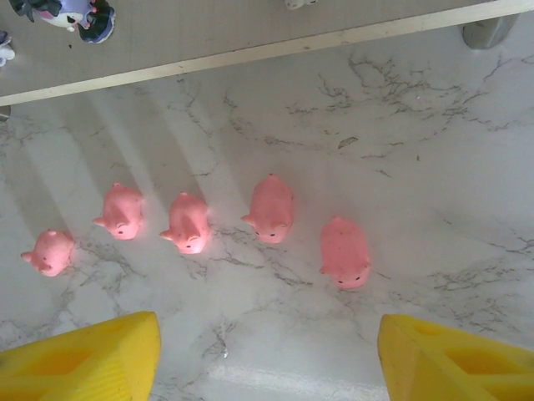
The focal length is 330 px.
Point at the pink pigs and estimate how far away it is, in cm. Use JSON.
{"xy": [271, 208], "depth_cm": 22.7}
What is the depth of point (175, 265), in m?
0.281
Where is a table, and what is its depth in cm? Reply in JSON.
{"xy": [434, 167], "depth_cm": 21.6}
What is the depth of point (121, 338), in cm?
7.3
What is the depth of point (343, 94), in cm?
23.8
